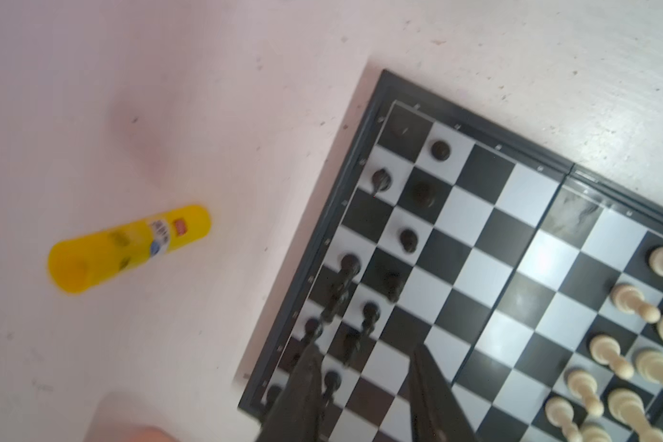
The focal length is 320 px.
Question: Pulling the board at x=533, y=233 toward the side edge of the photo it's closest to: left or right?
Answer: right

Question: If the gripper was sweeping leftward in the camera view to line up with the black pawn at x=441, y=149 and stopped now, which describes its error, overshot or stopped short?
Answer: overshot

